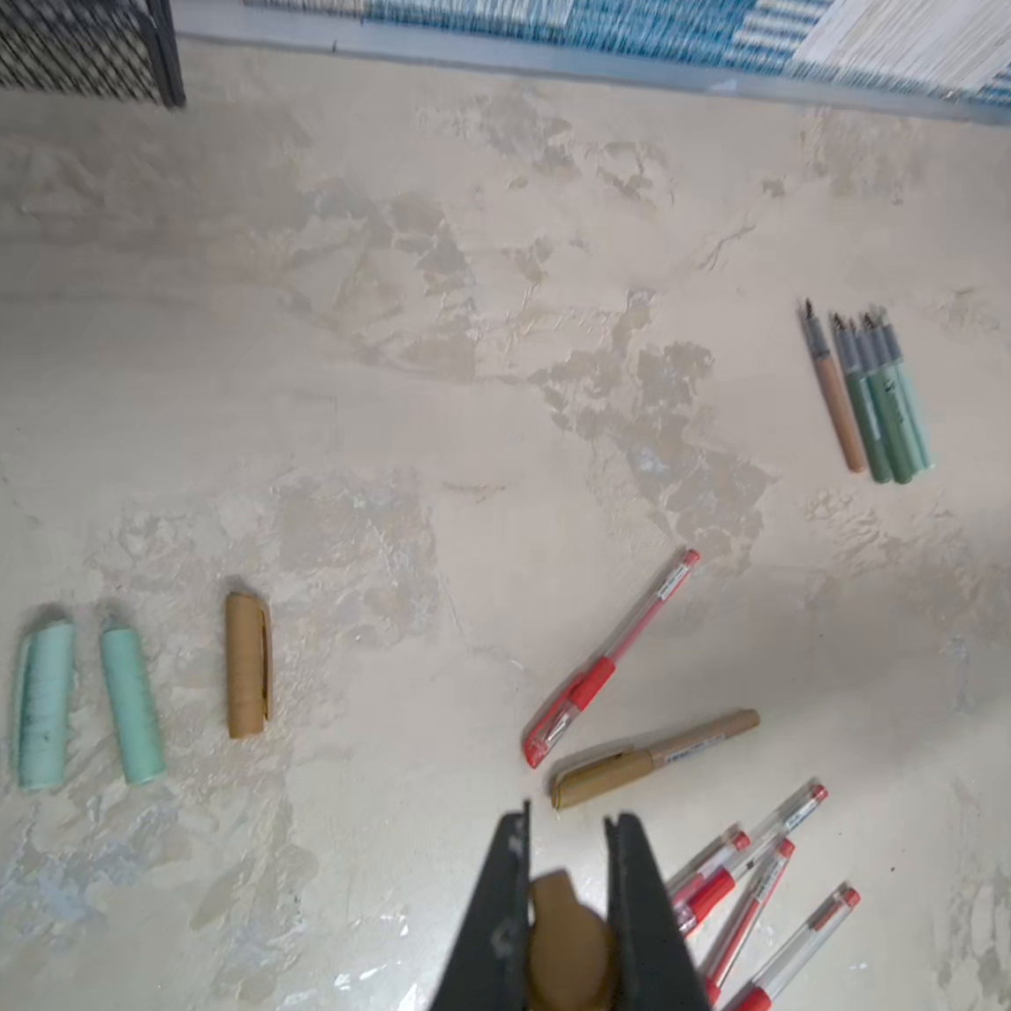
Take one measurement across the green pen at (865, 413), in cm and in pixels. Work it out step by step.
True size: about 12.3 cm
Opposite edges: (838, 315), (885, 482)
Apparent size = sqrt((885 - 838)^2 + (482 - 315)^2) = 173 px
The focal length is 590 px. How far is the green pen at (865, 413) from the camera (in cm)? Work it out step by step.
Depth = focal length * true size / apparent size = 590 * 12.3 / 173 = 41.9 cm
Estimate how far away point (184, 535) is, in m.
0.265
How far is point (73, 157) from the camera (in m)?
0.271
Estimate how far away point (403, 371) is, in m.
0.316
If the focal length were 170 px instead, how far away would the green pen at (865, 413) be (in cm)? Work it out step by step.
Depth = focal length * true size / apparent size = 170 * 12.3 / 173 = 12.1 cm
